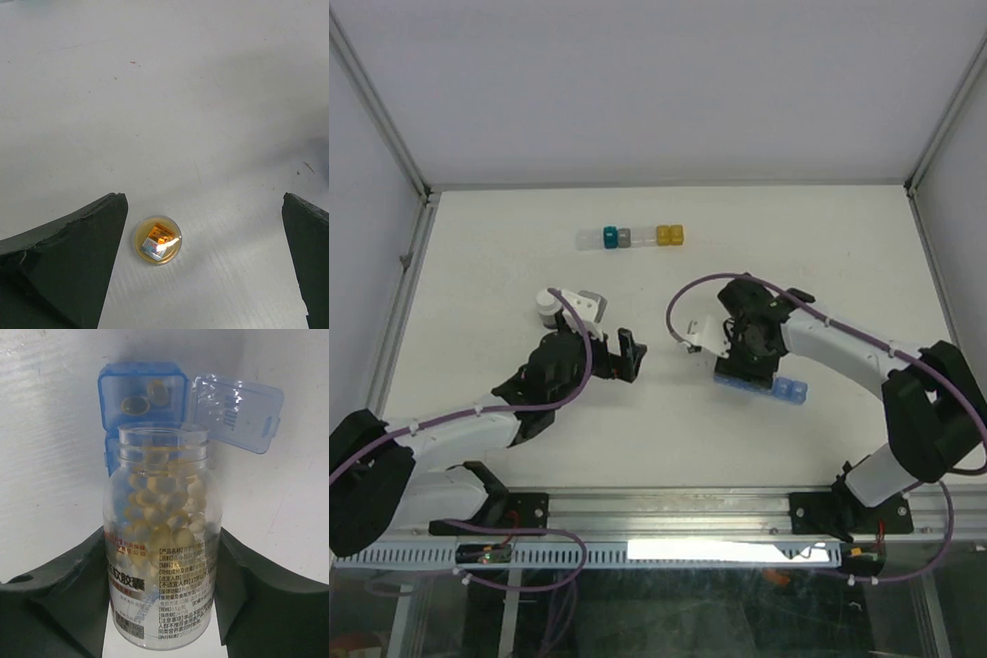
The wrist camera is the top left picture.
Question: left/right distance from the fingertips to the label at (157, 240)
A. 35 mm to the left
B. 35 mm to the right
Answer: A

Question: How far does the arm still need to advance before the fingertips are even with the label at (157, 240)? [mm] No need to be exact.
Answer: 8 mm

